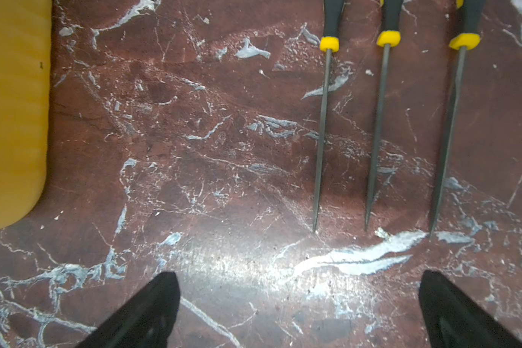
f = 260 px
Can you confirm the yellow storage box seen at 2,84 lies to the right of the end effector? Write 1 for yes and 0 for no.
0
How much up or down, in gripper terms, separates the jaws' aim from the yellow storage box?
Up: 1.7 inches
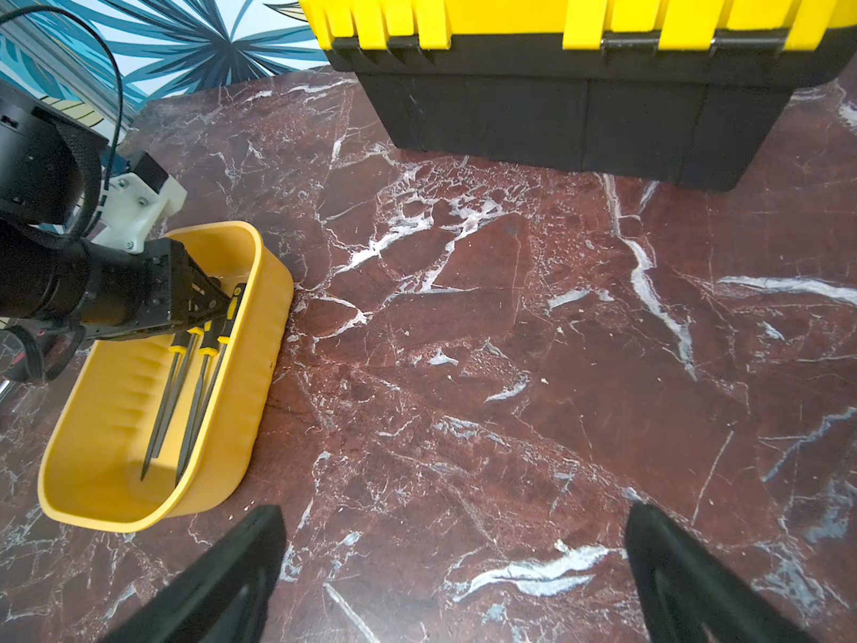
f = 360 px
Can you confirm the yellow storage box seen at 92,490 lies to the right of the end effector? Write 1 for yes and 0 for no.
0
